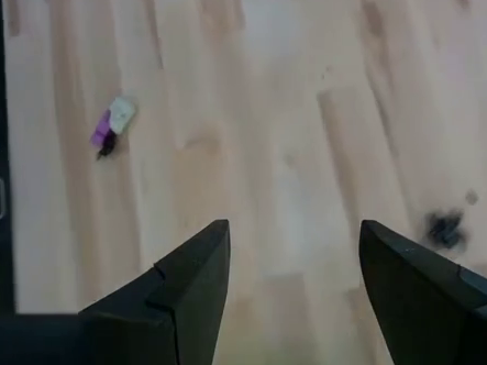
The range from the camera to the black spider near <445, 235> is 0.248 m.
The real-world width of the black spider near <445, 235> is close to 0.021 m.
